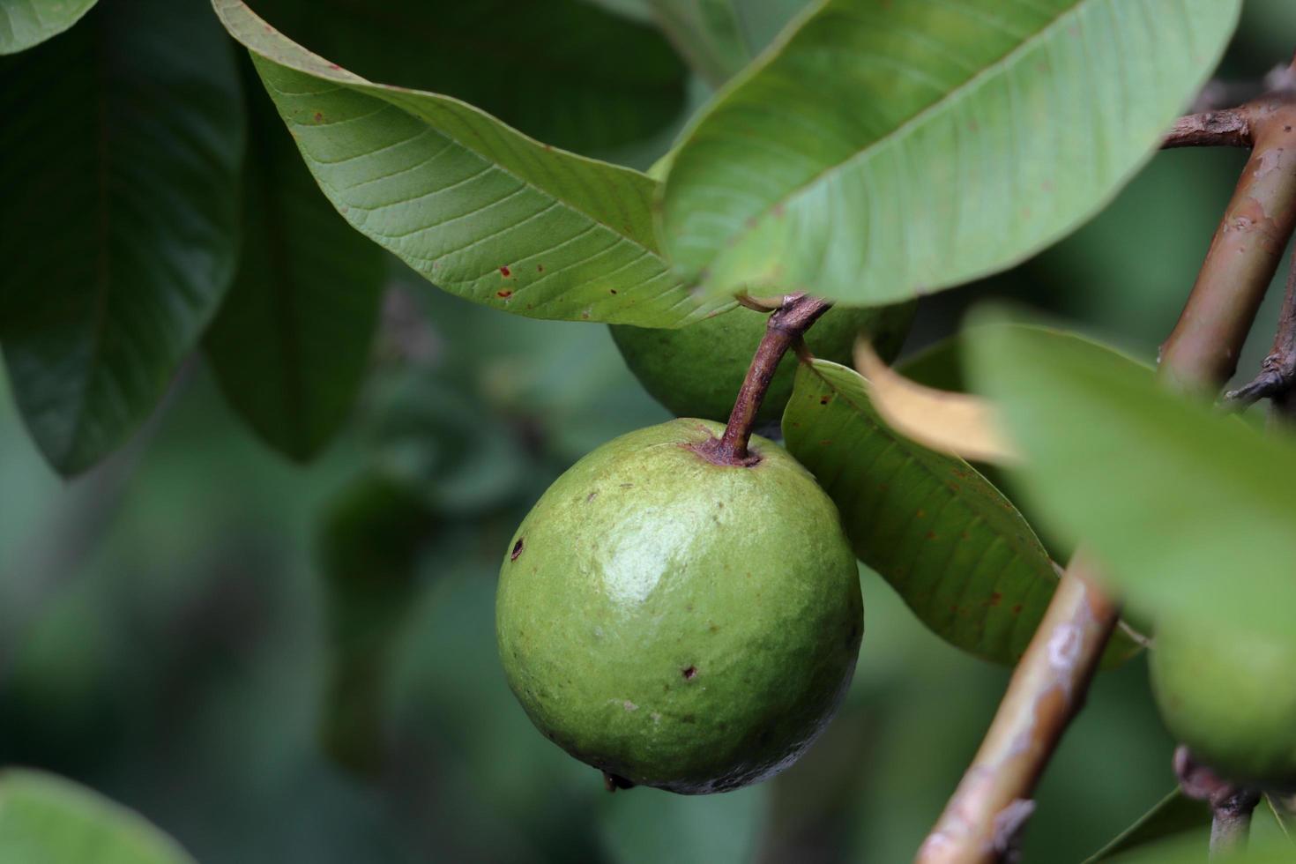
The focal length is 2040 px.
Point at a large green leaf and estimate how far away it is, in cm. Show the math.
Location: (293, 301)
Opposite edges: (251, 78), (301, 458)
Span in pixels = √((301 − 251)² + (458 − 78)²) = 383 px
Real span ≈ 9.0 cm
Depth = focal length × real span / span in pixels = 2040 × 9.0 / 383 = 47.9 cm
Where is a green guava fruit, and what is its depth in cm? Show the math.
Location: (680, 612)
Opposite edges: (508, 552), (852, 668)
Span in pixels = √((852 − 508)² + (668 − 552)²) = 363 px
Real span ≈ 5.6 cm
Depth = focal length × real span / span in pixels = 2040 × 5.6 / 363 = 31.5 cm
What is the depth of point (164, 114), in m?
0.417
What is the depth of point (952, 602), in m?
0.352
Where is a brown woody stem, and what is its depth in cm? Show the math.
Location: (763, 376)
Opposite edges: (718, 463), (804, 294)
Span in pixels = √((804 − 718)² + (463 − 294)²) = 190 px
Real span ≈ 3.0 cm
Depth = focal length × real span / span in pixels = 2040 × 3.0 / 190 = 32.2 cm
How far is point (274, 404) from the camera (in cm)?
48.9
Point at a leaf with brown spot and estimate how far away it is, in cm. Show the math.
Location: (923, 521)
Opposite edges: (796, 378), (1110, 661)
Span in pixels = √((1110 − 796)² + (661 − 378)²) = 423 px
Real span ≈ 7.1 cm
Depth = focal length × real span / span in pixels = 2040 × 7.1 / 423 = 34.2 cm
